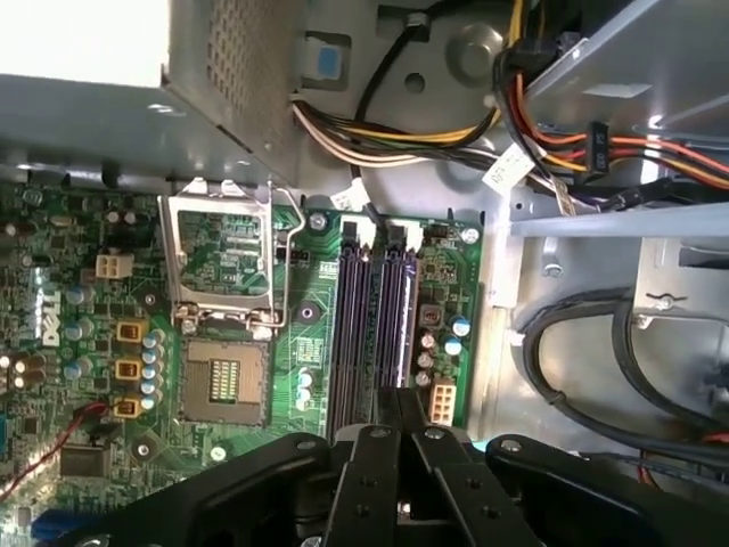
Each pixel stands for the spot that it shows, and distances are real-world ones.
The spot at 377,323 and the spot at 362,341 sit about 1.1 centimeters from each other.
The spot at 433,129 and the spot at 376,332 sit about 10.1 centimeters from each other.
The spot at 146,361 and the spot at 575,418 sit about 21.3 centimeters from each other.
